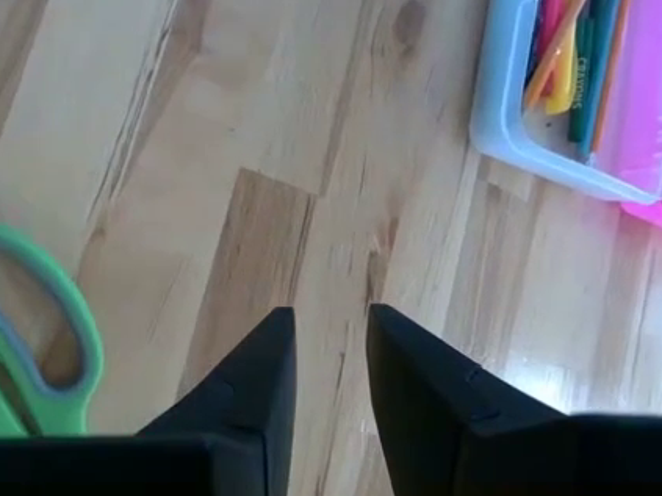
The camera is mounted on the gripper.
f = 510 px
<question>Give the depth of the spot at pixel (432,319) relative to the camera.</question>
<answer>0.267m.</answer>
<question>camera to the spot at pixel (542,174) distance pls</question>
<answer>0.287m.</answer>
<question>Please report the distance between the lens and the spot at pixel (285,14).</question>
<answer>0.219m.</answer>
<question>Taking depth into account, what's the distance between the spot at pixel (218,155) and the spot at pixel (224,74)?</question>
<answer>0.034m.</answer>
<question>Could you estimate how far the spot at pixel (390,401) is from the camera?</question>
<answer>0.087m.</answer>
<question>Which is further off, the spot at pixel (608,96) or the spot at pixel (224,74)?</question>
<answer>The spot at pixel (608,96).</answer>
<question>How far off is the spot at pixel (218,155) from whoever took this picture?</question>
<answer>0.203m.</answer>
